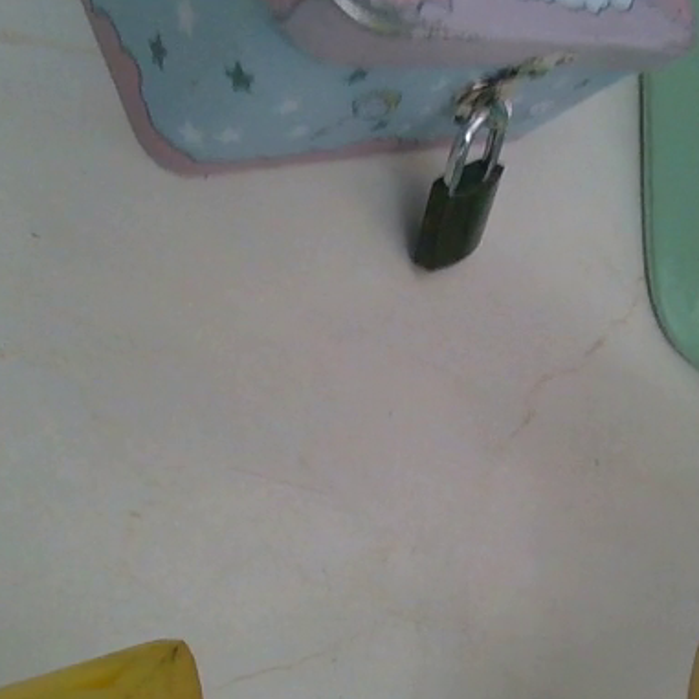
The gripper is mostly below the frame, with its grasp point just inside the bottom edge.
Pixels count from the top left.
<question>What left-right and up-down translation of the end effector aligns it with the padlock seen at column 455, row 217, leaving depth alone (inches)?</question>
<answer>0.1 in to the right, then 1.0 in up.</answer>
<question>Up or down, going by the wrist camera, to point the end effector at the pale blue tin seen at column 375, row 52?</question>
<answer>Up.</answer>
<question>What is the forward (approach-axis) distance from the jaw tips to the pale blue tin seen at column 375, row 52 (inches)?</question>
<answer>Around 3.4 in.</answer>
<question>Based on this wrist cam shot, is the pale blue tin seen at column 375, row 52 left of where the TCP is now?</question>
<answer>Yes.</answer>
